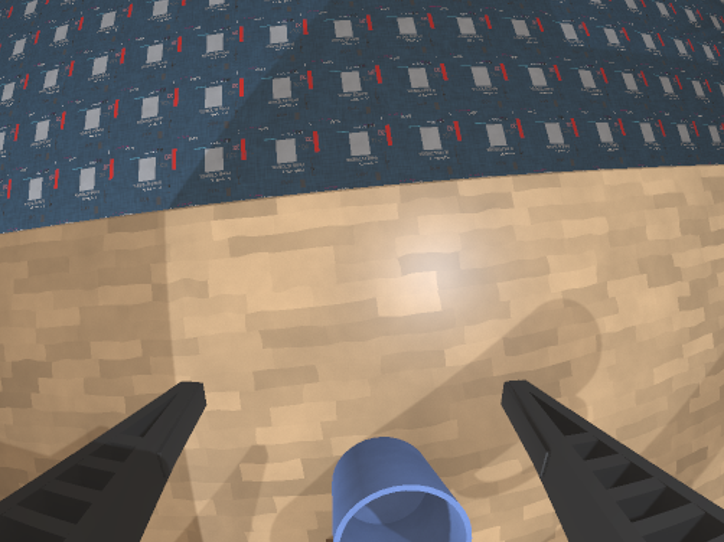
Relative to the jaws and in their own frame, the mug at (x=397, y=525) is three centimetres to the right, nineteen centimetres down and thirteen centimetres forward.
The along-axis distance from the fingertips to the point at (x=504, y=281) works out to twenty-one centimetres.
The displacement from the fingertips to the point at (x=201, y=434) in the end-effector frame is eleven centimetres to the left, thirteen centimetres down and sixteen centimetres forward.
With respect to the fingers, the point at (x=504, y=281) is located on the right.
